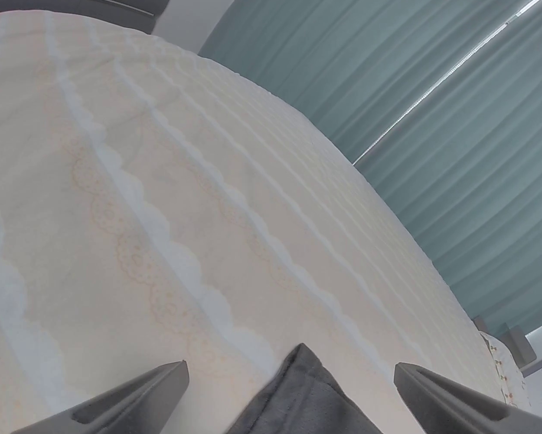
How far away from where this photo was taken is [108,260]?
0.291ft

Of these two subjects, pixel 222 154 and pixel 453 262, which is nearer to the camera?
pixel 222 154

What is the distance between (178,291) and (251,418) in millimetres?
67

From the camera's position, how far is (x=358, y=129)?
4.159ft

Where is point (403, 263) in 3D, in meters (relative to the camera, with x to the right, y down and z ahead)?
(0.301, 0.096, 0.452)

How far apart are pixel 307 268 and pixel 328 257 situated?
0.048m

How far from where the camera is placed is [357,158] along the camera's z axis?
4.247 feet

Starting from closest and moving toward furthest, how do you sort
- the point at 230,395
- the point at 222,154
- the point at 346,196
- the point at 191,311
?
the point at 230,395
the point at 191,311
the point at 222,154
the point at 346,196

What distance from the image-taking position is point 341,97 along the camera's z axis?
1289 millimetres

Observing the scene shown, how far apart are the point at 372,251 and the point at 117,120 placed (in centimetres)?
36.5

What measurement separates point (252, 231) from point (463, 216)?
4.574 ft

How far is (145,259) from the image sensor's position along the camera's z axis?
10.1cm

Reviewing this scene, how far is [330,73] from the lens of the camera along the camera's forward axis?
1.300 meters

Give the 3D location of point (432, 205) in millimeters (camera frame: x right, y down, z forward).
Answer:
(914, -101, 1108)

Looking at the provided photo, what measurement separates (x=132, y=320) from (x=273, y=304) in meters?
0.082

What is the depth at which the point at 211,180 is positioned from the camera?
183mm

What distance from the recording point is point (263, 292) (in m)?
0.134

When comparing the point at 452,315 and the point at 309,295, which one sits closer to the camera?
the point at 309,295

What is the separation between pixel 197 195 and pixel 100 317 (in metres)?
0.105

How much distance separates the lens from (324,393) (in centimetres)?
9.7

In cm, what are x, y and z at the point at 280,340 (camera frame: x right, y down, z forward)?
(0.5, 6.9, 11.5)

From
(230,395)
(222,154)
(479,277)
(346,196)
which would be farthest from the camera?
(479,277)

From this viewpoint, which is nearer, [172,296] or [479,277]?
[172,296]
